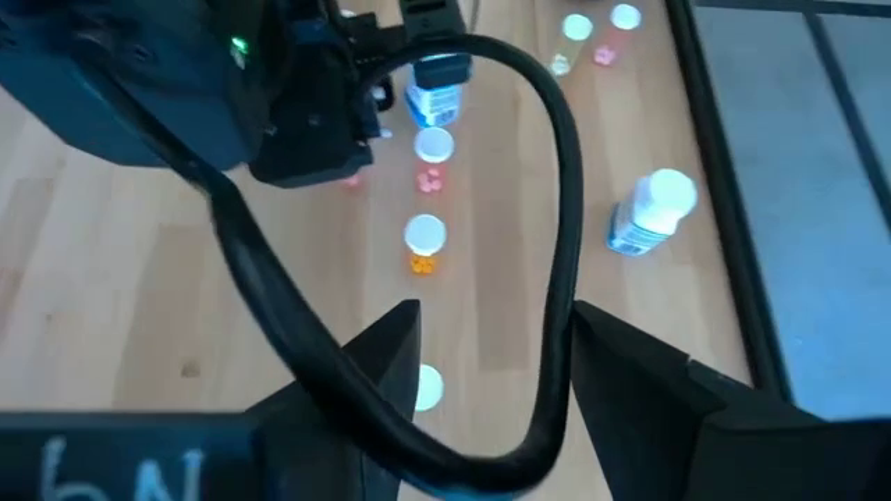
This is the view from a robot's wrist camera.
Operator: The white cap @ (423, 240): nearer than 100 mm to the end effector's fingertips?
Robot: no
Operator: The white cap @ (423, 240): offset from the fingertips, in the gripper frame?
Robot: left 23 mm, down 45 mm, forward 185 mm
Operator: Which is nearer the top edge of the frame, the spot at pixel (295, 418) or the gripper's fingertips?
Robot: the gripper's fingertips
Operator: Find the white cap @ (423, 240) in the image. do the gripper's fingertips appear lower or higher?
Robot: lower
